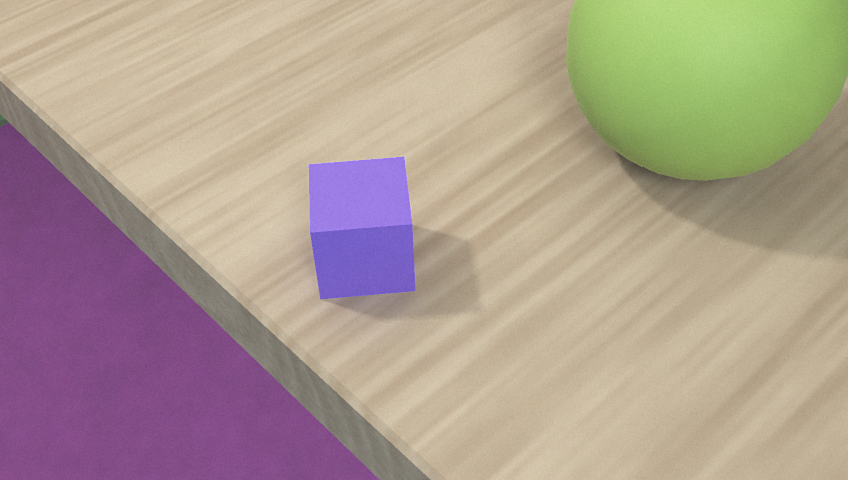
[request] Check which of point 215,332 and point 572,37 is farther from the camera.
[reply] Point 215,332.
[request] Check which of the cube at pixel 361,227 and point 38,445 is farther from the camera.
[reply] Point 38,445.
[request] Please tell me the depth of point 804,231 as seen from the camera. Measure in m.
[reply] 0.29m.
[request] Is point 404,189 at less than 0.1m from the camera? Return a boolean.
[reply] False
